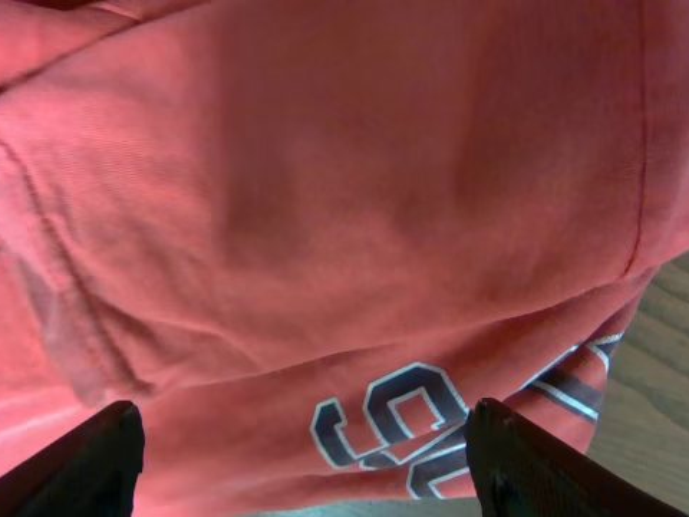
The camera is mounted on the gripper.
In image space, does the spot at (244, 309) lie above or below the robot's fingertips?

above

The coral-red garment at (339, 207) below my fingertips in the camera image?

no

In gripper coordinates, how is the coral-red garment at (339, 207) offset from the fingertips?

10 mm to the right, 28 mm up, 51 mm forward

